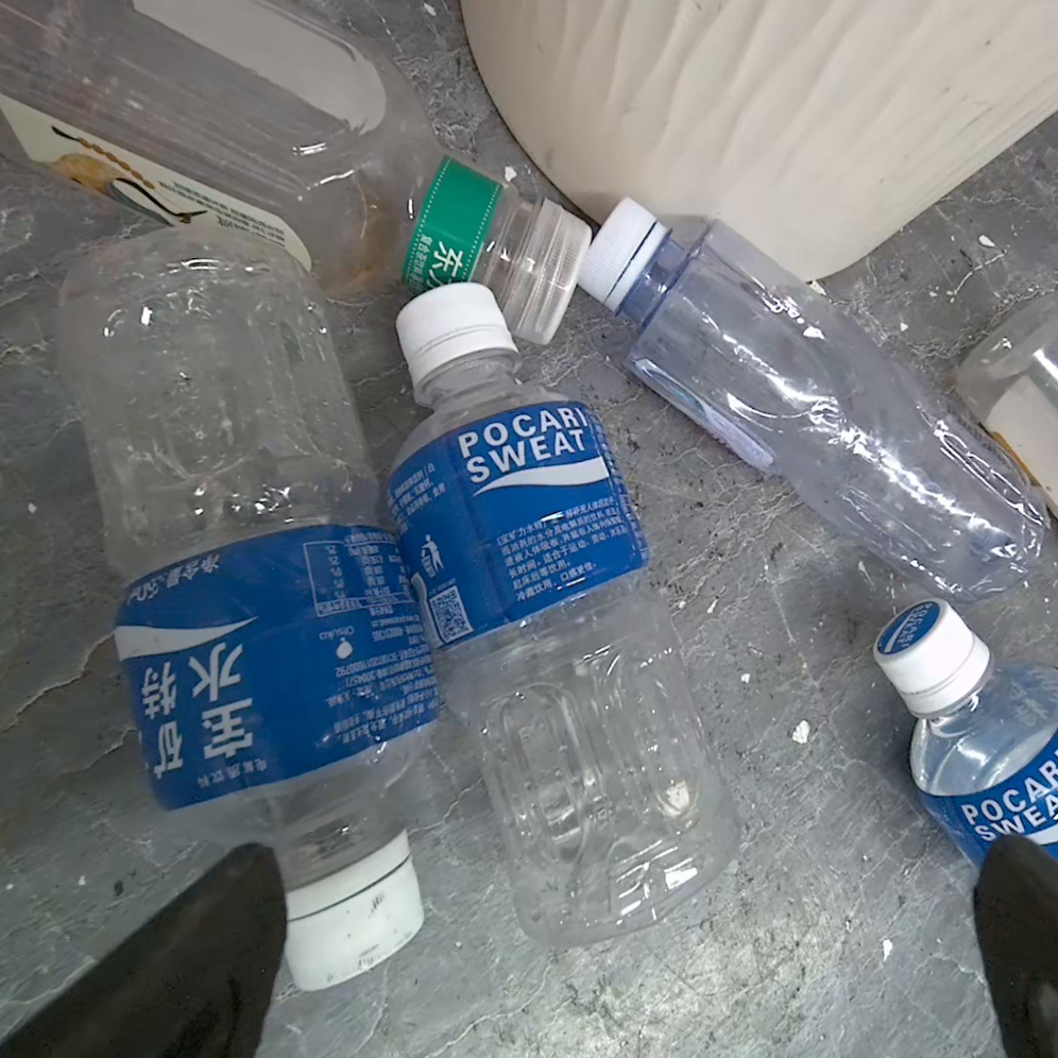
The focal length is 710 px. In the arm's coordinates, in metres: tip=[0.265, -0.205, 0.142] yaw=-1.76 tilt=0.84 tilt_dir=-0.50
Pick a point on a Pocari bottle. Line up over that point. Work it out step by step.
Pocari bottle: pixel (521, 542)
Where the gripper would land: (518, 829)
Error right in the image ≈ -0.004 m
Error up in the image ≈ 0.060 m
Image right, in the arm's axes = (cos(yaw), sin(yaw)) = (cos(-1.76), sin(-1.76)) = (-0.188, -0.982)
Image up, in the arm's axes = (-sin(yaw), cos(yaw)) = (0.982, -0.188)
Move = error right · image right + error up · image up = -0.004 · (-0.188, -0.982) + 0.060 · (0.982, -0.188) = (0.060, -0.007) m
Goal = tip + move = (0.265, -0.205) + (0.060, -0.007) = (0.325, -0.212) m
Length of the move = √(0.060² + (-0.007)²) = 0.060 m
Lined up before the move (within 0.02 m)? 0.060 ≥ 0.02, so no
